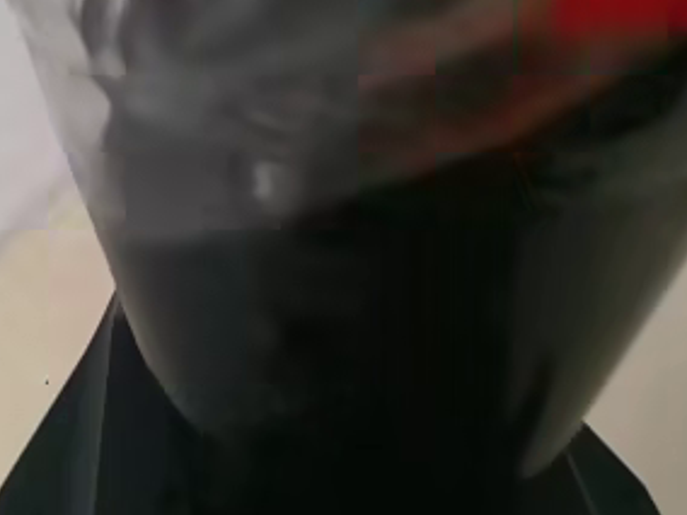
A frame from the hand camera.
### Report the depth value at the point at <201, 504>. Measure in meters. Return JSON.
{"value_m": 0.066}

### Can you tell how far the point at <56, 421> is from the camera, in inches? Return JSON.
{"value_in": 2.8}

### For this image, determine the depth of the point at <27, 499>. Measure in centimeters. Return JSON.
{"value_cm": 6.5}

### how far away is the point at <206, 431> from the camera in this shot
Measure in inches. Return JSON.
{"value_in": 2.5}

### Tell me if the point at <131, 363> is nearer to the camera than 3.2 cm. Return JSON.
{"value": false}

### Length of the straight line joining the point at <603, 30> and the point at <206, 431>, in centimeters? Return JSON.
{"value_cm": 3.5}

